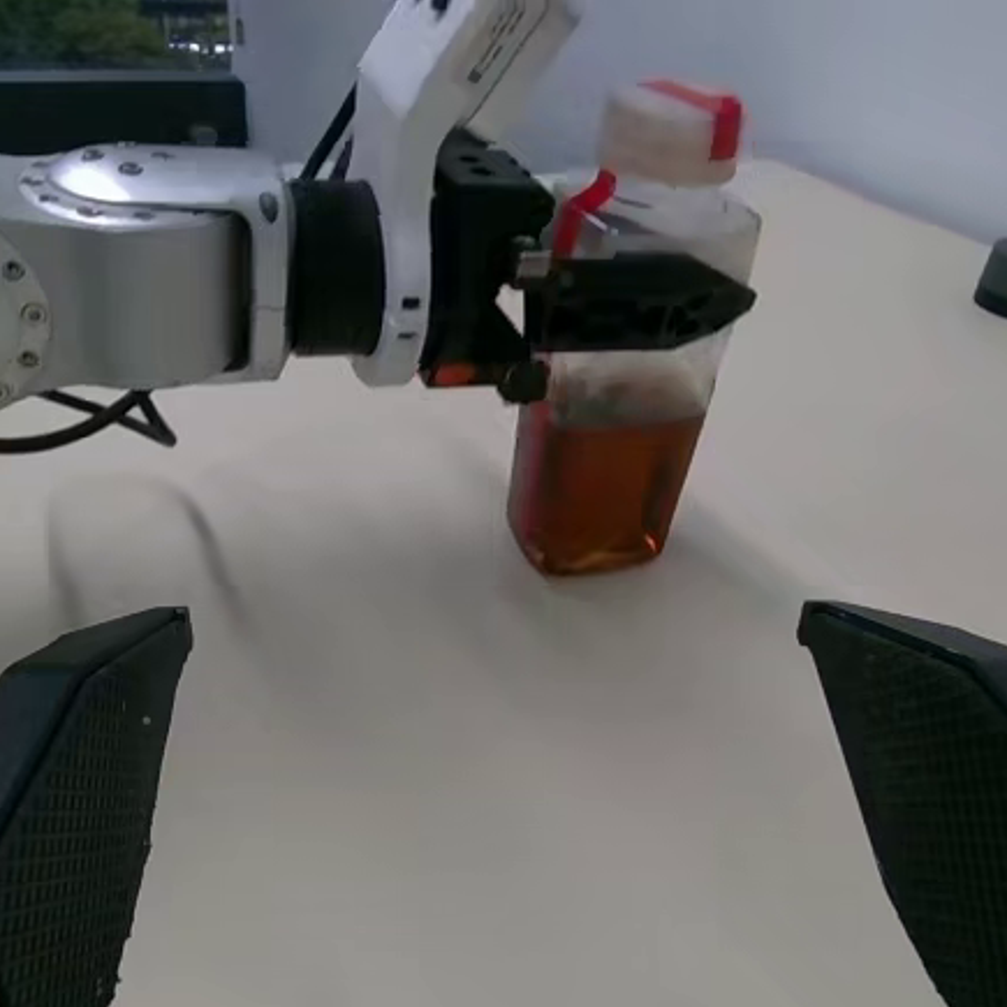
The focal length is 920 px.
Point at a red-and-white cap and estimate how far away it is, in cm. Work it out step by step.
Pixel: (674, 133)
Opposite edges: (602, 121), (739, 144)
Size in the image = sqrt((739 - 602)^2 + (144 - 121)^2) = 139 px
Physical size ≈ 3.9 cm
Depth = focal length * physical size / size in the image = 920 * 3.9 / 139 = 25.8 cm
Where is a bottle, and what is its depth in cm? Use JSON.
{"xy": [607, 445], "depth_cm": 30.3}
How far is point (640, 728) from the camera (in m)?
0.276
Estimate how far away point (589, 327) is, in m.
0.270
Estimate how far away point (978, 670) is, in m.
0.075
